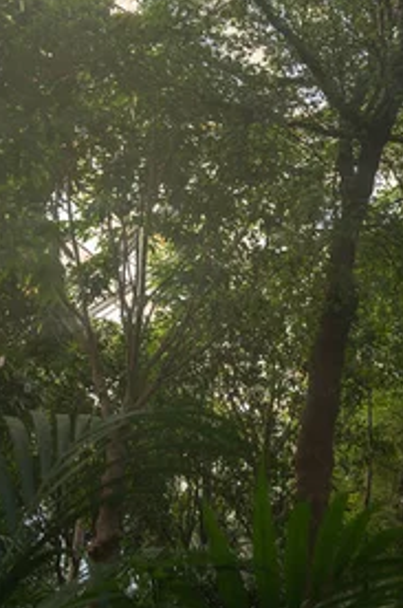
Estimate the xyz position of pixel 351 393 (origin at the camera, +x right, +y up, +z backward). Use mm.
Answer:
(1316, -774, -8890)

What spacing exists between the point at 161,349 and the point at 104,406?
0.56 m

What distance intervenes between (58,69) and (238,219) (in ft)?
5.32

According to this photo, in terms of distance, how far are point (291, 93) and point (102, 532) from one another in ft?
9.00

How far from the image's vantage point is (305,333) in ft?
23.8

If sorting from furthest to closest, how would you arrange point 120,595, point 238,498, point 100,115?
point 238,498
point 100,115
point 120,595

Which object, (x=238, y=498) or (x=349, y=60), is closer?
(x=349, y=60)

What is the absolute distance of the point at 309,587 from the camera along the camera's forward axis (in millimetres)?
1436

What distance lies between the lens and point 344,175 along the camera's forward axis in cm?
581

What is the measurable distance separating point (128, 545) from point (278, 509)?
470cm

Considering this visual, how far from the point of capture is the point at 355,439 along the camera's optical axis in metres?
10.4

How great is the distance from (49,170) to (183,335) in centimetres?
200

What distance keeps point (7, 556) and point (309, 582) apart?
69cm

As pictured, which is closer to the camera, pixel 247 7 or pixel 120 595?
pixel 120 595

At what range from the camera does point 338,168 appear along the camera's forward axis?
5.85 m

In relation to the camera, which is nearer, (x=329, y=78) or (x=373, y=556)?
(x=373, y=556)

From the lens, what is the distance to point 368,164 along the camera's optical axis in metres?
5.64

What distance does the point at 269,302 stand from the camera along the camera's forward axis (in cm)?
642

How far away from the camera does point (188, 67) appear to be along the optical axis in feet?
17.8

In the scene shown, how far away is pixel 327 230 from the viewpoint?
18.7ft

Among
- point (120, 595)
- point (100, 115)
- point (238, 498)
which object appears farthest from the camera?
point (238, 498)

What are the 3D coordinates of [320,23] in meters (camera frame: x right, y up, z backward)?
(0.70, 1.66, -5.81)

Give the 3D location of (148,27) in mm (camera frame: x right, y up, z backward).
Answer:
(-296, 1540, -5491)
